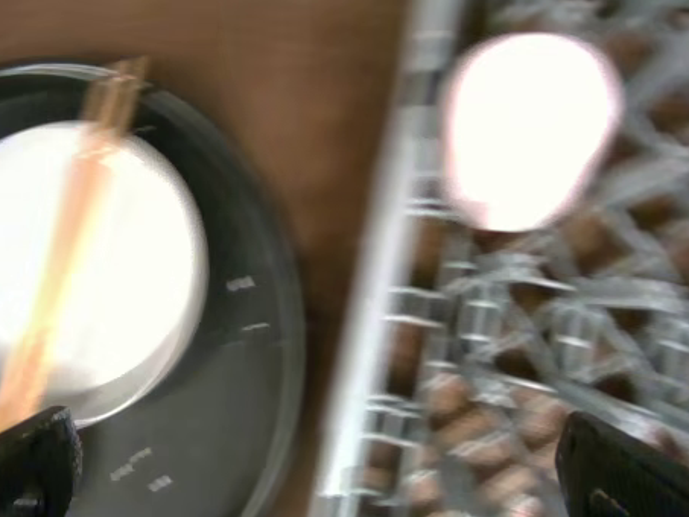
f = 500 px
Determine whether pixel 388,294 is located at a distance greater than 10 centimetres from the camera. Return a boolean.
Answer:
true
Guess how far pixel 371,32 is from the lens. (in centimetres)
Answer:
approximately 31.4 centimetres
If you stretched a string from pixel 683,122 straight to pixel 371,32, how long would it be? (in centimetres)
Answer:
approximately 18.6 centimetres
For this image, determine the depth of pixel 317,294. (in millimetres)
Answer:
approximately 301 millimetres
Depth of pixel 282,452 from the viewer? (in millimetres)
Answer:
approximately 280 millimetres
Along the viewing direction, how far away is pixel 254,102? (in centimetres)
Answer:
approximately 31.6 centimetres
